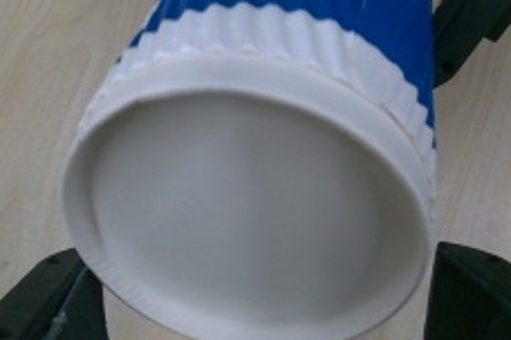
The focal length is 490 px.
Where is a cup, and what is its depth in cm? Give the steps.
Position in the image: (247, 182)
Edges: (66, 163), (433, 163)
Size in the image = 433 - 66 = 367 px
Physical size ≈ 5.5 cm
Distance = focal length · physical size / size in the image = 490 · 5.5 / 367 = 7.3 cm
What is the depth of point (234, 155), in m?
0.070
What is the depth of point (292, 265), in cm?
8.4
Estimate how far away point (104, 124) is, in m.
0.069
